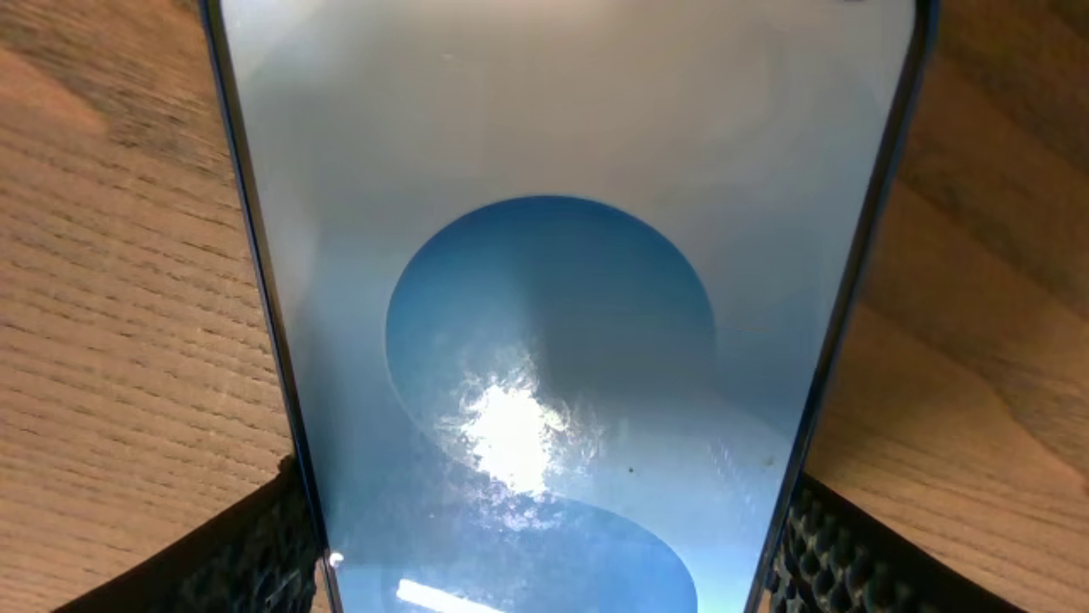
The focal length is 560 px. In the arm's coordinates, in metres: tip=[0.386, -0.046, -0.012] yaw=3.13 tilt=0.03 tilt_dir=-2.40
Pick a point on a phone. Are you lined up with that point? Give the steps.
Phone: at (565, 181)
Spot straight below the gripper: (543, 502)
Error right in the picture ≈ 0.002 m
Error up in the picture ≈ 0.056 m
Picture right, in the arm's axes = (cos(yaw), sin(yaw)) = (cos(3.13), sin(3.13)) = (-1.000, 0.012)
Picture up, in the arm's axes = (-sin(yaw), cos(yaw)) = (-0.012, -1.000)
Move = error right × picture right + error up × picture up = 0.002 × (-1.000, 0.012) + 0.056 × (-0.012, -1.000) = (-0.003, -0.056) m
Target = tip + move = (0.386, -0.046) + (-0.003, -0.056) = (0.383, -0.102) m
Length of the move = √((-0.003)² + (-0.056)²) = 0.056 m
Lined up (within 0.02 m)? 0.056 ≥ 0.02, so no
